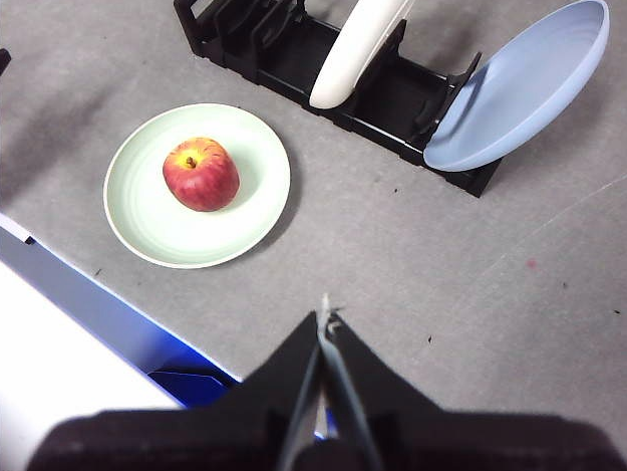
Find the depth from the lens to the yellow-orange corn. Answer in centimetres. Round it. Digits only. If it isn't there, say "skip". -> skip
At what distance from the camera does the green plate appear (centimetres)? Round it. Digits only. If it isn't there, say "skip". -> 49
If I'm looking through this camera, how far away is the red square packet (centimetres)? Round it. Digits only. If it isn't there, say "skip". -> skip
